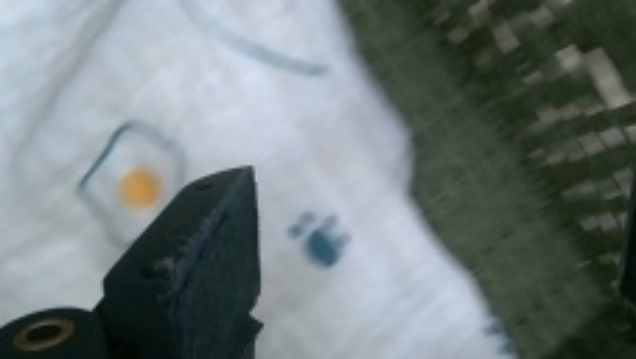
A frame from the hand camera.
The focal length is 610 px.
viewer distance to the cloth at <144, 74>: 6.1 inches
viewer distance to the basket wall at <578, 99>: 6.7 inches
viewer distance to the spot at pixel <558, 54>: 6.5 inches
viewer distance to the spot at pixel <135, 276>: 2.8 inches
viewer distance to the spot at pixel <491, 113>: 8.5 inches
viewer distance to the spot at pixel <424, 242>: 6.5 inches
